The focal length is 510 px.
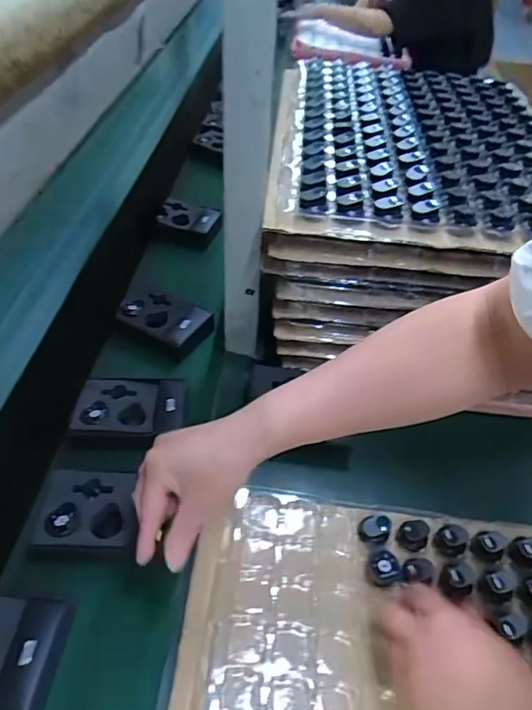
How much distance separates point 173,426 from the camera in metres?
0.576

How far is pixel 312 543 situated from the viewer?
1.600 ft

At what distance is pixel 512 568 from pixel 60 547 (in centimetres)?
42.1

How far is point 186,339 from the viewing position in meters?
0.663

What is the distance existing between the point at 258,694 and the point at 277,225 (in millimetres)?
399

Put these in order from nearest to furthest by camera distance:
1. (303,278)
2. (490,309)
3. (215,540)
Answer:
1. (490,309)
2. (215,540)
3. (303,278)

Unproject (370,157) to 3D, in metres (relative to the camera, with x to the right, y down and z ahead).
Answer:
(0.120, -0.225, 0.579)

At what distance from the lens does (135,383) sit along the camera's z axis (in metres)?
0.602

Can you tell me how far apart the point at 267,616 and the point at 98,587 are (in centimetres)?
17.6

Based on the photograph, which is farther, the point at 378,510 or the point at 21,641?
the point at 378,510

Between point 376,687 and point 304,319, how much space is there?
34.4 centimetres

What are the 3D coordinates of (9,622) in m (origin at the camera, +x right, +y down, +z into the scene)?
(-0.205, 0.214, 0.407)

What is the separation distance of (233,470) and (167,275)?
0.476m

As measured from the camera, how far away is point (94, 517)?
0.476 metres

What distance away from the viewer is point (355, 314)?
550 millimetres

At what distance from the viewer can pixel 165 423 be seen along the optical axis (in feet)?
1.881

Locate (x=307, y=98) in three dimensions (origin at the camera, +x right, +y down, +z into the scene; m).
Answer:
(0.059, -0.364, 0.718)

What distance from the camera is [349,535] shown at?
0.494 metres

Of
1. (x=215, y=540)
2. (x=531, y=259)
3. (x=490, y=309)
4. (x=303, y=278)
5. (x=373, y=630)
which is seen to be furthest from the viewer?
(x=303, y=278)

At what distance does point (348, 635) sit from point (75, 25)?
0.454m

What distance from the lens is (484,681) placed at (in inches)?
12.31

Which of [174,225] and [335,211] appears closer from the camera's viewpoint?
[335,211]

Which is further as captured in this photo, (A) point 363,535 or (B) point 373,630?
(A) point 363,535
